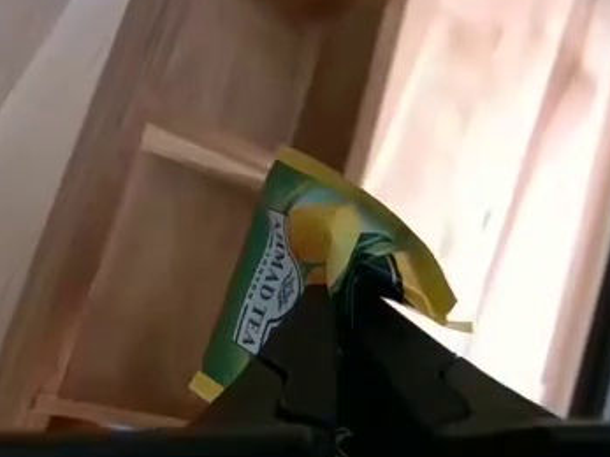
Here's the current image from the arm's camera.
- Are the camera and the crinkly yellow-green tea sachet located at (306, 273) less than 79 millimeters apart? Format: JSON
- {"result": false}
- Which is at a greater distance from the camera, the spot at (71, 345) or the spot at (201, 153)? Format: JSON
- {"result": "spot at (201, 153)"}
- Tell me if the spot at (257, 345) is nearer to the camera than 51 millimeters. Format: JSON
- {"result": false}
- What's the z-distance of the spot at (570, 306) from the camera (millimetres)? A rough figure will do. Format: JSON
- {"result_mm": 336}
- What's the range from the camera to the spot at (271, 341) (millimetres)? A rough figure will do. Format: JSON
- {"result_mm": 80}
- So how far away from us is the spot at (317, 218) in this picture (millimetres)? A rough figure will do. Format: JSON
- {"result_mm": 113}
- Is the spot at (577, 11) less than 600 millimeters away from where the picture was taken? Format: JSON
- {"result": true}
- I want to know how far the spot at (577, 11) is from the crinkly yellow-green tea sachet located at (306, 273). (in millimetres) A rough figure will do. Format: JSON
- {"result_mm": 315}
